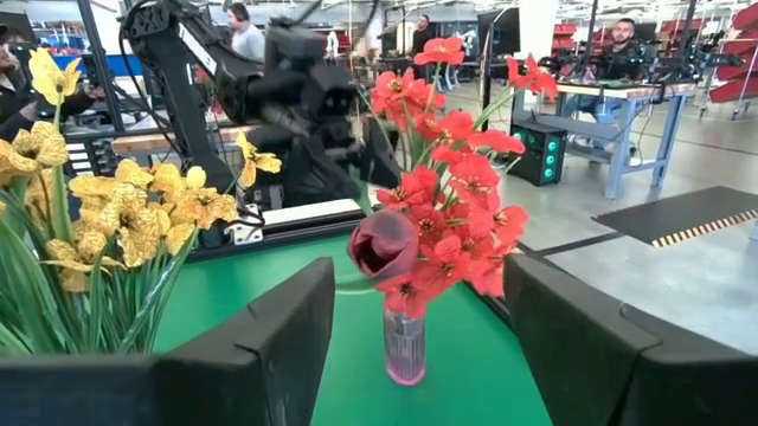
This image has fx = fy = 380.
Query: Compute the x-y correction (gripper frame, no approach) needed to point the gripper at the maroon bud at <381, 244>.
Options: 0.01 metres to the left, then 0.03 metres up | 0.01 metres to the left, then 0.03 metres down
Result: 0.01 metres to the left, then 0.03 metres down
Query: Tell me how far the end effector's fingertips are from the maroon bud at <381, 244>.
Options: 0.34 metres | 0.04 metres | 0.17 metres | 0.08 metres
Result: 0.08 metres
